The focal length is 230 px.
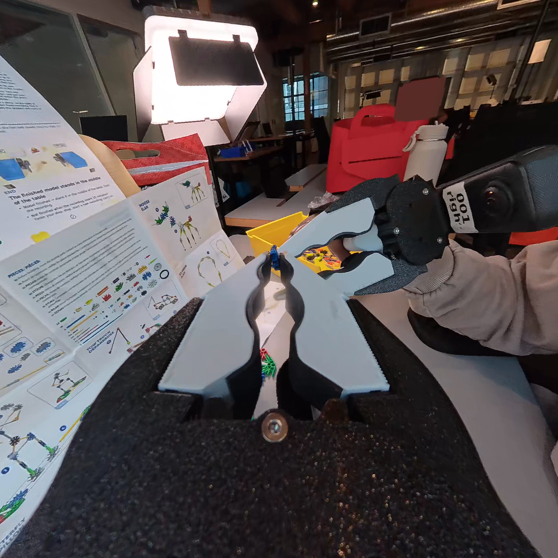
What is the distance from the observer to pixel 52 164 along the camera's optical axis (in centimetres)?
33.6

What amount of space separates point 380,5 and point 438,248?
7.283 m

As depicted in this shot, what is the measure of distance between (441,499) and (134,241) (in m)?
0.438

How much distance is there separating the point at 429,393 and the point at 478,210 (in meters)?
0.161

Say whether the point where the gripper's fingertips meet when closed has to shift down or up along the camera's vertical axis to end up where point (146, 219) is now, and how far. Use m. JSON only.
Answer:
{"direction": "up", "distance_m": 0.087}

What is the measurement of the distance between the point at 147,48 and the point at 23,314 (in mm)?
465

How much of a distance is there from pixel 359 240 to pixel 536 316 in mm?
301

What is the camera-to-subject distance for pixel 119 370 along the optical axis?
68 millimetres

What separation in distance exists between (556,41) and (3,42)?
27.625 feet

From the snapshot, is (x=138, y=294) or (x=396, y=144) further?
(x=396, y=144)

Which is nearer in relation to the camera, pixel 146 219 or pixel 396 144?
pixel 146 219

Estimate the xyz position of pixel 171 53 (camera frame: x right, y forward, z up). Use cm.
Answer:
(-17.9, 39.1, 37.7)

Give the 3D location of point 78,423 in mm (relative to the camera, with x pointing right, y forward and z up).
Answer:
(-291, 339, -209)

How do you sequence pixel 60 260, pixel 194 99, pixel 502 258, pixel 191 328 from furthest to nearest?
pixel 194 99, pixel 502 258, pixel 60 260, pixel 191 328

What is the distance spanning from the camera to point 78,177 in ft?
1.176

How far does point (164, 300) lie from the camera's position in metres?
0.441

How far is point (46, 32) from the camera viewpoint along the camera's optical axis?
2.857 m

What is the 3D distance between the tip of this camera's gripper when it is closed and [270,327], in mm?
350

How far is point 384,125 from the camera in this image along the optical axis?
0.867 metres

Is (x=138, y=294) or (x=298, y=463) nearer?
(x=298, y=463)

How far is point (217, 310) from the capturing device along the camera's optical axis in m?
0.091

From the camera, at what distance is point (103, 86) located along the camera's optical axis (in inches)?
130.00

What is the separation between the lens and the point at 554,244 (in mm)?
309

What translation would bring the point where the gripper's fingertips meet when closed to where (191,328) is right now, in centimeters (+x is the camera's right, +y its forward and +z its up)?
(-3.1, -7.0, -3.2)

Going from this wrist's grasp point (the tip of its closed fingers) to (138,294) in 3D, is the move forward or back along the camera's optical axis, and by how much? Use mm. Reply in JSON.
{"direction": "forward", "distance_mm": 236}

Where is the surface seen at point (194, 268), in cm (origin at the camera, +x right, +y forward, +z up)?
(-18.2, 50.6, 2.2)

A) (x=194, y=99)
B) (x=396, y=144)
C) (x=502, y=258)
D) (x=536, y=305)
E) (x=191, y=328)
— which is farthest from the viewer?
(x=396, y=144)
